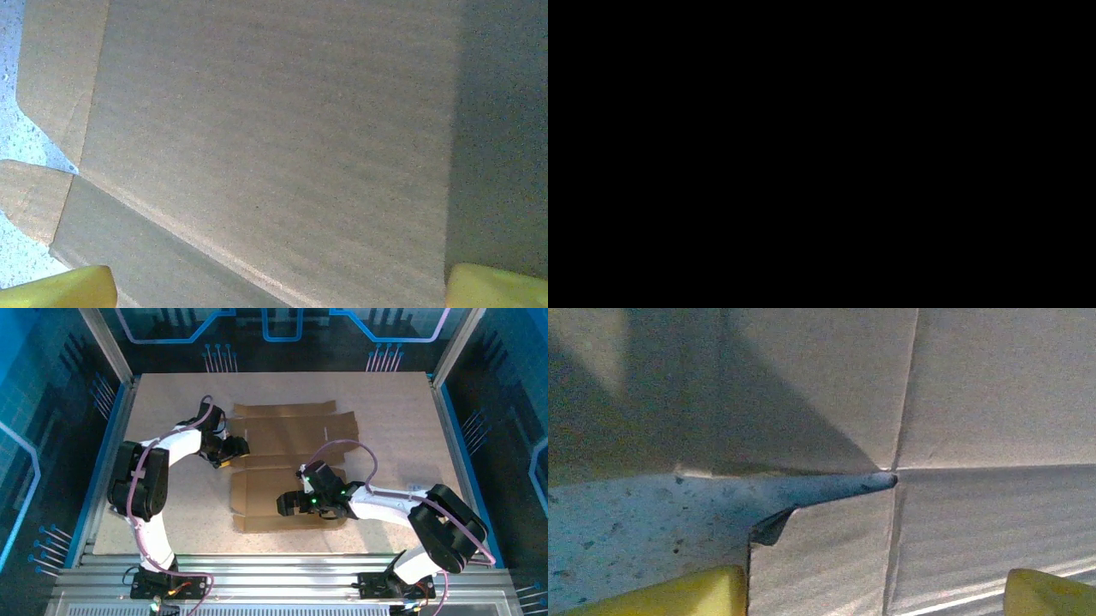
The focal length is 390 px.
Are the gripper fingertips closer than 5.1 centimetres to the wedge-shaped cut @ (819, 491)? yes
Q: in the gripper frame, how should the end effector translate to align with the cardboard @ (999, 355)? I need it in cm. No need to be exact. 4 to the right / 4 up
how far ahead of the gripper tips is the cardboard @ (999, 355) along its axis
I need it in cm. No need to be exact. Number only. 6
